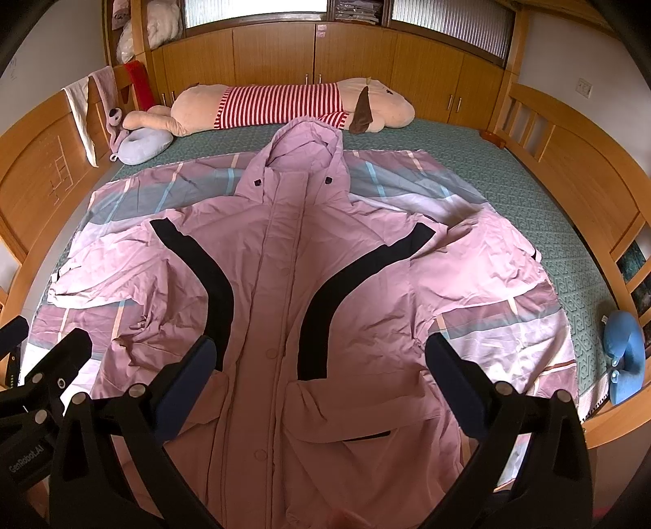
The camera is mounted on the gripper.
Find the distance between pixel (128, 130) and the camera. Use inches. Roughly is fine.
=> Maybe 27 in.
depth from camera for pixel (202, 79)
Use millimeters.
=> Maybe 866 mm.
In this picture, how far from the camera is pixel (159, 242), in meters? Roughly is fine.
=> 0.43 m from the camera.
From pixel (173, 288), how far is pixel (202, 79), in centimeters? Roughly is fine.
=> ~110 cm
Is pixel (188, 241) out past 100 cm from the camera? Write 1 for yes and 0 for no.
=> 0
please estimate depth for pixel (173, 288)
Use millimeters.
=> Approximately 388 mm.
